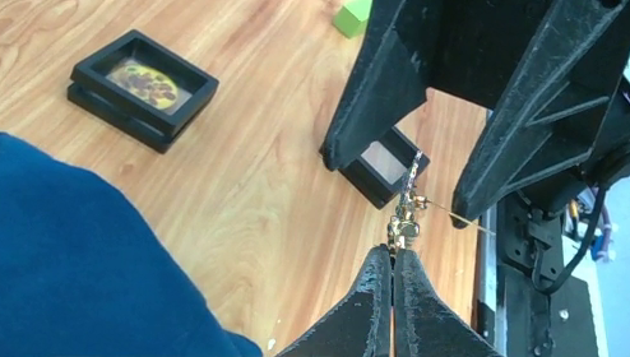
The distance from the camera to the spot at pixel (x=40, y=288) is 18.7 cm.
The spot at pixel (x=199, y=75) lies at a distance from the spot at pixel (x=328, y=339) of about 35.2 cm.
Measured from the camera, the closer of the spot at pixel (x=199, y=75) and the spot at pixel (x=436, y=149) is the spot at pixel (x=199, y=75).
Seen from the camera, the spot at pixel (x=328, y=339) lies at a depth of 8.5 cm.
The depth at the spot at pixel (x=176, y=301) is 22.4 cm.
The distance from the camera to the spot at pixel (x=314, y=98) is 48.1 cm.
